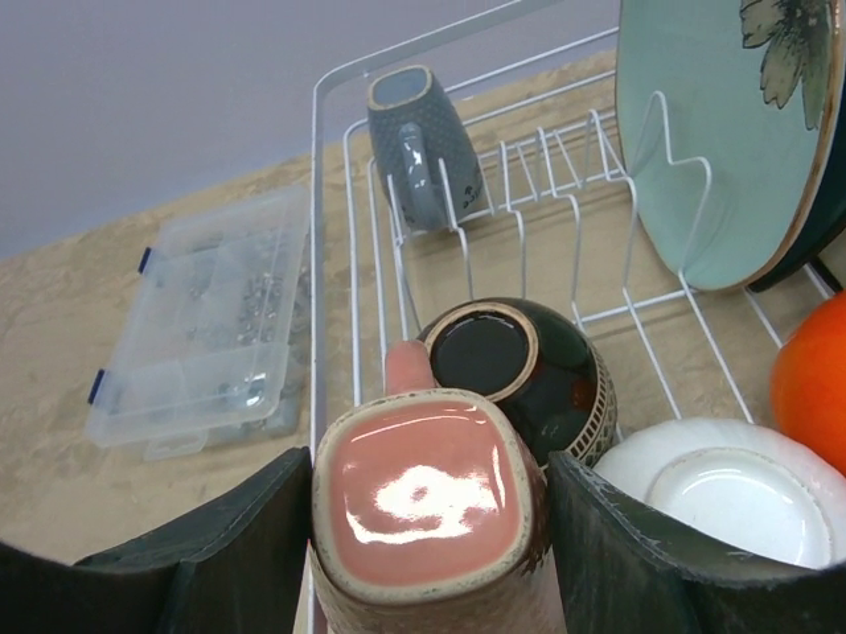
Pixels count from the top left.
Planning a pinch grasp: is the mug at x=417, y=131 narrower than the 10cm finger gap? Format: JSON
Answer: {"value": true}
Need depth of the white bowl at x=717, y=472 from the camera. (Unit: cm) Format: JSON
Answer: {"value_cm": 19.3}
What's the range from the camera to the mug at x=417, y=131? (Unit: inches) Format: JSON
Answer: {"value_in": 13.5}
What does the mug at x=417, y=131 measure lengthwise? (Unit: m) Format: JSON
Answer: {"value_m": 0.102}
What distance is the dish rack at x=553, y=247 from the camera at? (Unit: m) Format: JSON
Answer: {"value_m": 0.391}
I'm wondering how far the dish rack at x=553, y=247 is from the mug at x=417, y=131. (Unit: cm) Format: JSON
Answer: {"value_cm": 12.0}
